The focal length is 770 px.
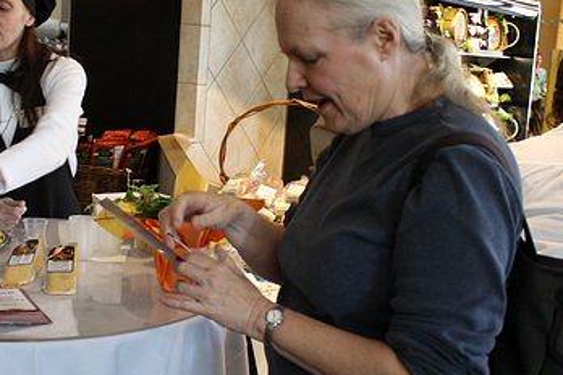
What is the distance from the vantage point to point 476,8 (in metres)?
5.90

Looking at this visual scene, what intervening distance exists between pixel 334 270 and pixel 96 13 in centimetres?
476

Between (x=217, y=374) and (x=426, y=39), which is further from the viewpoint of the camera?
(x=217, y=374)

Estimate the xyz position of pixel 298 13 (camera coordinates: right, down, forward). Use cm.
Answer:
(3, -27, 123)

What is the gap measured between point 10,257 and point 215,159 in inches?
140

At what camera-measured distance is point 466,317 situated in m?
1.10

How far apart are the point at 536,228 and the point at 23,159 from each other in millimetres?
1452

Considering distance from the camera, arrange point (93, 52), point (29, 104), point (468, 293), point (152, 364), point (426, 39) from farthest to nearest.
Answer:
point (93, 52) → point (29, 104) → point (152, 364) → point (426, 39) → point (468, 293)

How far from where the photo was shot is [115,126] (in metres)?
5.58

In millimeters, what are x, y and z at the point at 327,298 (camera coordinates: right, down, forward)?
(72, 175, 1232)

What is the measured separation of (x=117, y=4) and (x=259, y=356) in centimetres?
356

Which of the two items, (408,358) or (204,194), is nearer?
(408,358)

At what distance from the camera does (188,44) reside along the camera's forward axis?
205 inches

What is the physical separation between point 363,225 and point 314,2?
1.16 feet

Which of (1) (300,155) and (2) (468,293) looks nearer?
(2) (468,293)

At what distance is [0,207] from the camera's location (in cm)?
219

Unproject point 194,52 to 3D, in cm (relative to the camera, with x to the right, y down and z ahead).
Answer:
(-58, -91, 517)

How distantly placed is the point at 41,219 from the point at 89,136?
2571 mm

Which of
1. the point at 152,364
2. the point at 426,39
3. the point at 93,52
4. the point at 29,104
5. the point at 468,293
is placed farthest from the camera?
the point at 93,52

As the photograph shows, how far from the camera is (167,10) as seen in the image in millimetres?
5276

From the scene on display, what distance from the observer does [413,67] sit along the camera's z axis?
128 centimetres

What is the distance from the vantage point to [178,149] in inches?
91.0

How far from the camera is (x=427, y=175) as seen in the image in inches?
44.2
